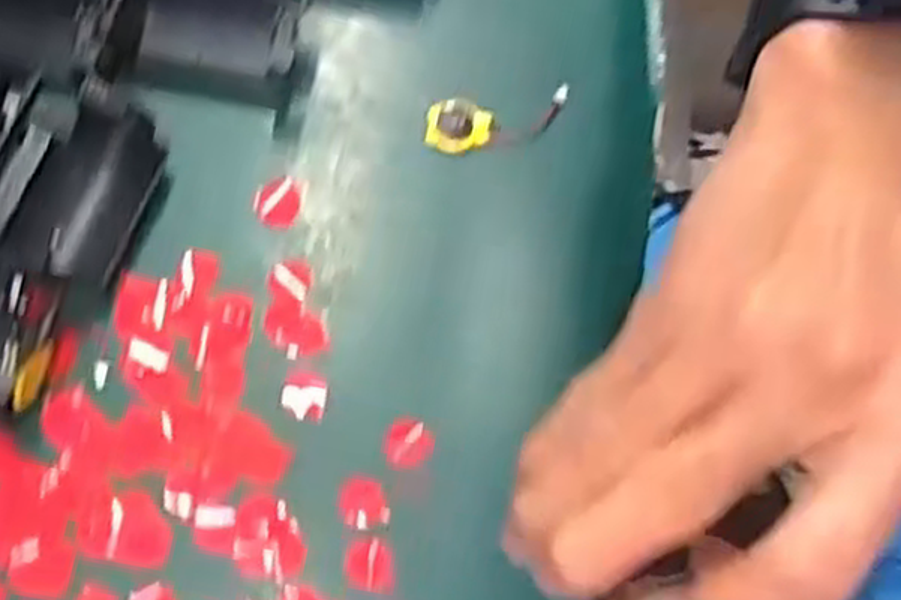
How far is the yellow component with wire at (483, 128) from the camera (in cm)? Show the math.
Opposite edges: (423, 130), (563, 111)
Actual span ≈ 5.5 cm
Span in the image = √((563 - 423)² + (130 - 111)²) = 141 px
Focal length ≈ 1140 px
Distance from the camera = focal length · actual span / span in the image = 1140 · 5.5 / 141 = 44.5 cm
